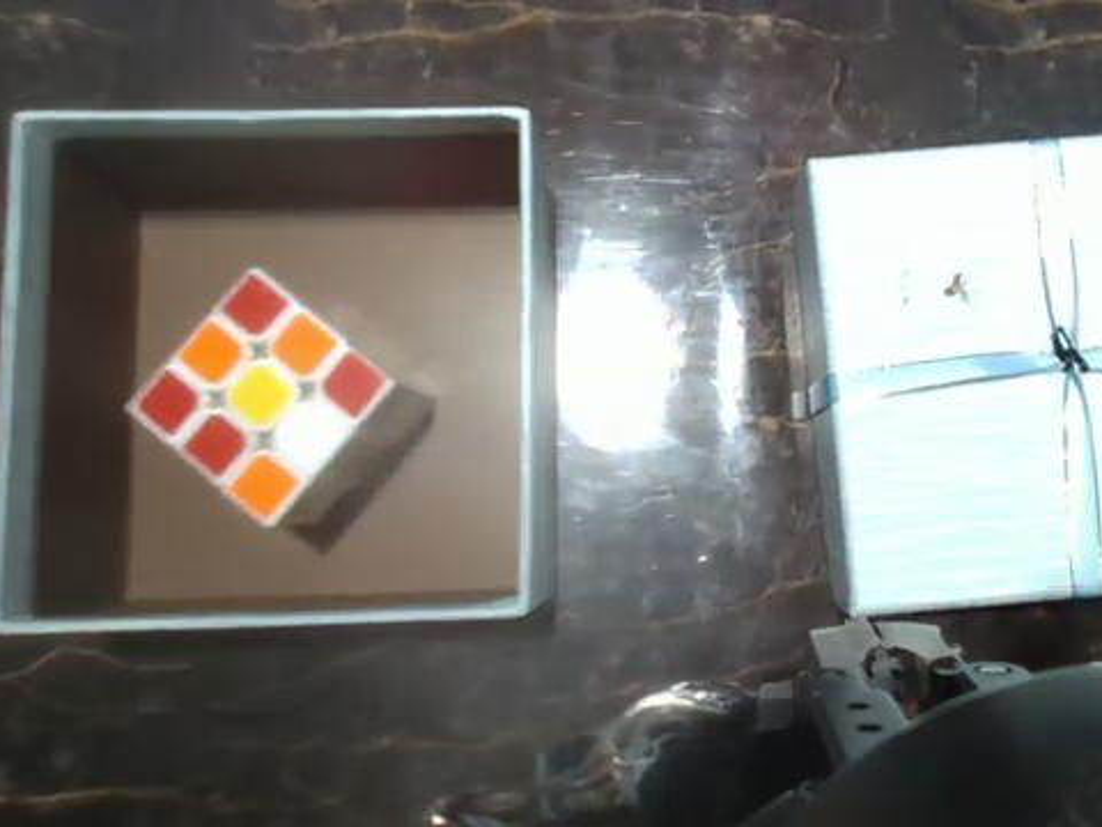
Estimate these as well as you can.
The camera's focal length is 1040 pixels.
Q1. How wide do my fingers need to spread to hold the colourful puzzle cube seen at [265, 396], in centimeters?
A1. It measures about 7 cm.

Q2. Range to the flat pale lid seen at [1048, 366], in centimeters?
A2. The camera is 34 cm from the flat pale lid seen at [1048, 366].

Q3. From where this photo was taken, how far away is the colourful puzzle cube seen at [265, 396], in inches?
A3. Looks like 12 in.

